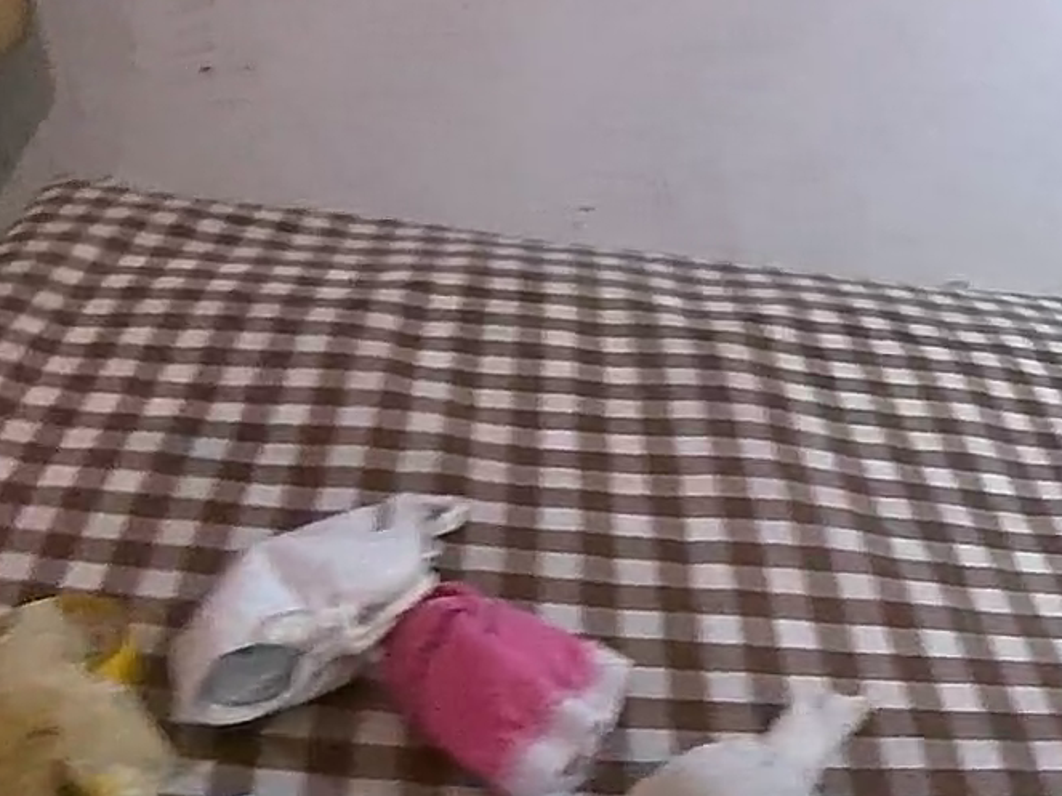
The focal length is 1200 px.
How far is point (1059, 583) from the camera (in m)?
0.513
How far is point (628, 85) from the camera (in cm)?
111.1
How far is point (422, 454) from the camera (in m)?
0.508
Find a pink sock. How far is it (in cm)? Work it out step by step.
Pixel: (495, 686)
Endpoints: (388, 639), (599, 744)
Apparent size = √((599 − 388)² + (744 − 639)²) = 236 px
Physical size ≈ 7.6 cm
Distance from the camera = focal length × physical size / apparent size = 1200 × 7.6 / 236 = 38.6 cm
